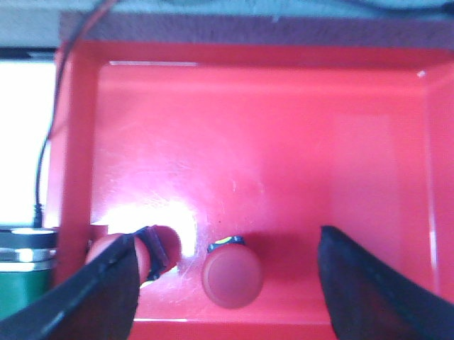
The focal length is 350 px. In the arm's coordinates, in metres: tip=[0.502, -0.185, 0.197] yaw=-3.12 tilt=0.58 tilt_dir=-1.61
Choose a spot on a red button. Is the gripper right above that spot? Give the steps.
Red button: pixel (233, 275)
Where the gripper would land: (227, 249)
Offset right in the picture ≈ 0.003 m
Offset up in the picture ≈ -0.016 m
Picture right, in the arm's axes = (cos(yaw), sin(yaw)) = (cos(-3.12), sin(-3.12)) = (-1.000, -0.022)
Picture up, in the arm's axes = (-sin(yaw), cos(yaw)) = (0.022, -1.000)
Move = offset right * picture right + offset up * picture up = 0.003 * (-1.000, -0.022) + (-0.016) * (0.022, -1.000) = (-0.003, 0.016) m
Target = tip + move = (0.502, -0.185) + (-0.003, 0.016) = (0.499, -0.169) m
Length of the move = sqrt((-0.003)^2 + 0.016^2) = 0.016 m
Lined up (within 0.02 m)? 0.016 < 0.02, so yes
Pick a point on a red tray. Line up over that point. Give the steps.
Red tray: pixel (284, 142)
Where the gripper would land: (227, 249)
Offset right in the picture ≈ 0.053 m
Offset up in the picture ≈ 0.086 m
Picture right, in the arm's axes = (cos(yaw), sin(yaw)) = (cos(-3.12), sin(-3.12)) = (-1.000, -0.022)
Picture up, in the arm's axes = (-sin(yaw), cos(yaw)) = (0.022, -1.000)
Move = offset right * picture right + offset up * picture up = 0.053 * (-1.000, -0.022) + 0.086 * (0.022, -1.000) = (-0.051, -0.087) m
Target = tip + move = (0.502, -0.185) + (-0.051, -0.087) = (0.451, -0.272) m
Length of the move = sqrt((-0.051)^2 + (-0.087)^2) = 0.101 m
Lined up before moving (within 0.02 m)? 0.101 >= 0.02, so no
